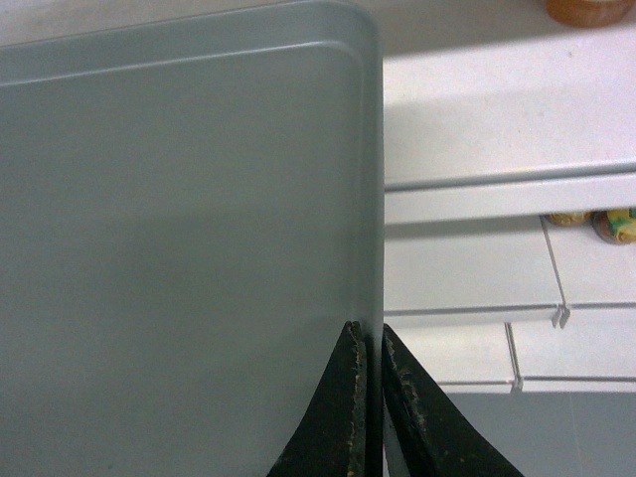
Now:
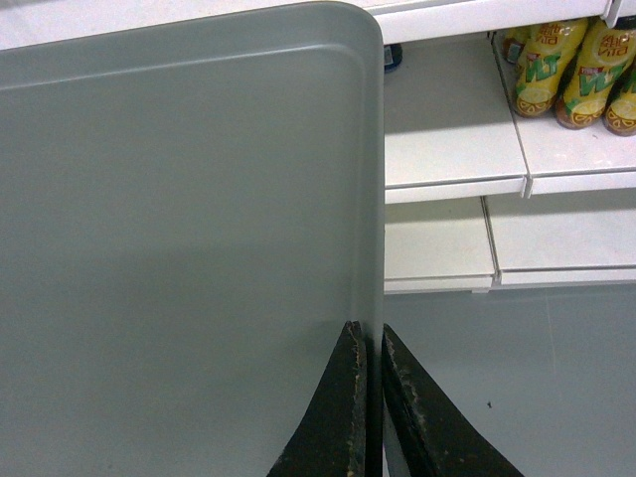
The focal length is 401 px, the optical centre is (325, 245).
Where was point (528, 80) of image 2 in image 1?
hidden
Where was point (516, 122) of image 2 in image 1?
[547, 234]
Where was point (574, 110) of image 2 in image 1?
[620, 229]
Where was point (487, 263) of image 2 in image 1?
[506, 369]
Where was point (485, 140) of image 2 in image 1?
[510, 253]
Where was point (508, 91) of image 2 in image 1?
hidden
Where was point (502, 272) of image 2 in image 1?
[523, 379]
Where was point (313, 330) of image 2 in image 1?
moved
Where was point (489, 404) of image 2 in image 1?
out of view
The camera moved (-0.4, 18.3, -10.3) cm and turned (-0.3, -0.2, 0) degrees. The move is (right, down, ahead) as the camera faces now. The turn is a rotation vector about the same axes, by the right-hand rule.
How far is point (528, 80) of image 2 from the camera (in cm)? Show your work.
In image 1: hidden, so can't triangulate
Estimated depth ≈ 59.7 cm
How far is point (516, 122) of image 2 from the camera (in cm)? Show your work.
In image 1: (547, 234)
Lens distortion: small
Corrected for the turn = (547, 234) rotated by (0.3, 0.2, 0) degrees = (549, 232)
Shift in y = 232 − 122 = 110 px
Pixels from centre = 232 − 245 = -13 px
Depth = (focal length × move down − pixels from centre × move ahead) ÷ shift = (401 × 18.3 − (-13) × (-10.3)) ÷ 110 = (7338.3 − 133.9) ÷ 110 = 7204.4 ÷ 110 = 65.5 cm
